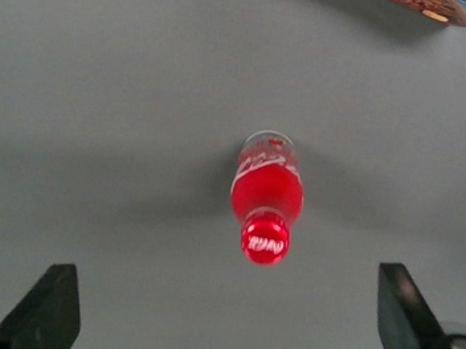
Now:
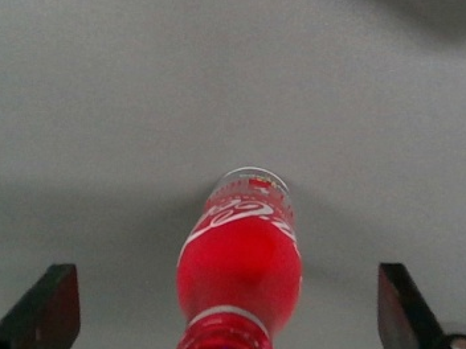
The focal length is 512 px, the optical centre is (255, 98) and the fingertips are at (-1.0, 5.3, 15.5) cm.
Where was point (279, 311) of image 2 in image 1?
[292, 214]
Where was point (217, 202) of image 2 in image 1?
[250, 155]
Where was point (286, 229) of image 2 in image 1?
[294, 170]
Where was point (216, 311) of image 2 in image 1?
[259, 210]
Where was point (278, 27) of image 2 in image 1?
[285, 34]
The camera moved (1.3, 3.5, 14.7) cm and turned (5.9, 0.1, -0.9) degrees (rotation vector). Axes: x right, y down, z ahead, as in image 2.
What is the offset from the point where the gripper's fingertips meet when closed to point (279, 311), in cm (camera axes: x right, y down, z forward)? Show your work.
In image 1: (292, 214)
Lens distortion: small
Corrected for the turn = (292, 214) rotated by (-5.9, -0.1, 0.9) degrees = (290, 272)
Disparity in y = 272 - 311 = -39 px
Pixels from centre = 272 - 98 = 174 px
Depth = (focal length × move down - pixels from centre × move ahead) / disparity = (512 × 3.5 - 174 × 14.7) / (-39) = (1792 - 2557.8) / (-39) = -765.8 / (-39) = 19.6 cm
Right of the camera = (x - centre x) × depth / focal length = (279 - 255) × 19.6 / 512 = 0.9 cm
Down from the camera = (y - centre y) × depth / focal length = (311 - 98) × 19.6 / 512 = 8.2 cm
From the fingertips = (right, down, depth) - fingertips = (0.9, 8.2, 19.6) - (-1.0, 5.3, 15.5) = (1.9, 2.9, 4.1) cm
Between the fingers? no
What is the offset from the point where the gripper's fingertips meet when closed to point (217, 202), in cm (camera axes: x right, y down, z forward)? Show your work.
In image 1: (250, 155)
Lens distortion: small
Corrected for the turn = (250, 155) rotated by (-5.9, -0.1, 0.9) degrees = (248, 209)
Disparity in x = 248 - 217 = 31 px
Pixels from centre = 248 - 255 = -7 px
Depth = (focal length × move right - pixels from centre × move ahead) / disparity = (512 × 1.3 - (-7) × 14.7) / 31 = (665.6 - (-102.9)) / 31 = 768.5 / 31 = 24.8 cm
Right of the camera = (x - centre x) × depth / focal length = (217 - 255) × 24.8 / 512 = -1.8 cm
Down from the camera = (y - centre y) × depth / focal length = (202 - 98) × 24.8 / 512 = 5.0 cm
From the fingertips = (right, down, depth) - fingertips = (-1.8, 5.0, 24.8) - (-1.0, 5.3, 15.5) = (-0.8, -0.3, 9.3) cm
Between the fingers? no
